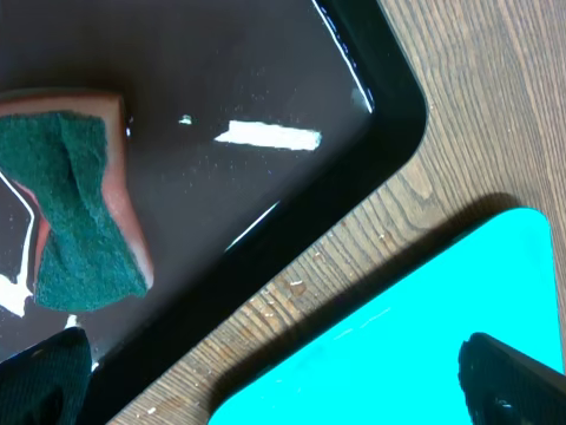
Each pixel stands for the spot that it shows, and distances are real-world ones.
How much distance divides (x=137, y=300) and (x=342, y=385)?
0.607 ft

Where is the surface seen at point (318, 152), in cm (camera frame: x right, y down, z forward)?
(2.0, -3.3, 21.2)

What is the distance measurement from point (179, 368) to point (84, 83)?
0.180m

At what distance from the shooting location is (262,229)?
21.5 centimetres

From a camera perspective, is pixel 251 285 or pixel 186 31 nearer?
pixel 186 31

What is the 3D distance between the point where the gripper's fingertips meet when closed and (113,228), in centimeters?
10.4

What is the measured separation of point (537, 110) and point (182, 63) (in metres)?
0.240

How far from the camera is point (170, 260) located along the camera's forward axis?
0.680ft

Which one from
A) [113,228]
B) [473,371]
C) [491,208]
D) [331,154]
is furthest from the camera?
[491,208]

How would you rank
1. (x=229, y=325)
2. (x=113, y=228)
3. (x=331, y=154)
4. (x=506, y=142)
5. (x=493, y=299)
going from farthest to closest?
(x=493, y=299)
(x=506, y=142)
(x=229, y=325)
(x=331, y=154)
(x=113, y=228)

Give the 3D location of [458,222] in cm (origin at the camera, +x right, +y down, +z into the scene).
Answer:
(12.8, 0.7, 28.2)

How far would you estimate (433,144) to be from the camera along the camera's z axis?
0.245 meters

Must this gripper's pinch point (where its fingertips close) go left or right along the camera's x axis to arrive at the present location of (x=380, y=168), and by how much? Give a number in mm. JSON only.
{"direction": "right", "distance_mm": 52}

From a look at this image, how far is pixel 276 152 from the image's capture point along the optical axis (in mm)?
204

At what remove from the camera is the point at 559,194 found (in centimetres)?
31.1

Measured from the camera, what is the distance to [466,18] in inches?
8.57

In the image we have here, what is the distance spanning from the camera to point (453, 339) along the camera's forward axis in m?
0.336

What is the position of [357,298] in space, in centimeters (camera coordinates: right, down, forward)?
(5.4, 6.2, 27.7)

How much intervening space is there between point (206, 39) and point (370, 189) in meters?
0.103

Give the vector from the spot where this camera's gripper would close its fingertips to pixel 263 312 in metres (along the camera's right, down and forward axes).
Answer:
(-0.010, 0.031, 0.156)

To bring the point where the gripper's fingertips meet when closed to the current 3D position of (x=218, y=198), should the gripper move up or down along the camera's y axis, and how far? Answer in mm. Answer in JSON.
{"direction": "up", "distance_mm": 41}

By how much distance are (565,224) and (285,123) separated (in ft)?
0.922

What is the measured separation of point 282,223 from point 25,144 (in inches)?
4.82

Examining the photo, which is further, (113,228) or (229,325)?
(229,325)

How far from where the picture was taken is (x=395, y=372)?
32.6 centimetres

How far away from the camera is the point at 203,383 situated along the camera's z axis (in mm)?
260

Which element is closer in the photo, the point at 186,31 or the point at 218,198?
the point at 186,31
